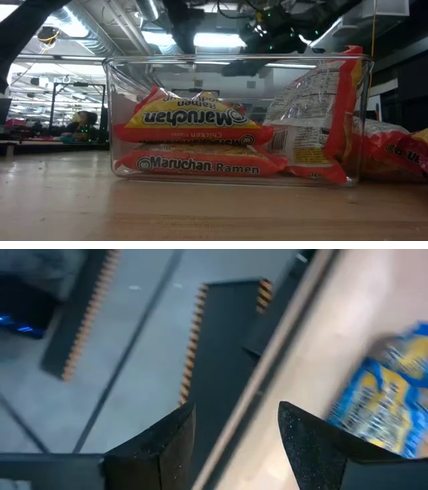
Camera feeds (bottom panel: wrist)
Question: fingertips to the blue packet @ (388, 395), forward component along the gripper's pointing direction only?
Options: 2.9 inches | 17.2 inches | 9.5 inches | 5.2 inches
Answer: 5.2 inches

Question: Tell me the sideways distance I'd have to cover to line up with the blue packet @ (388, 395).
Options: right 7.6 inches | left 7.6 inches
Answer: right 7.6 inches

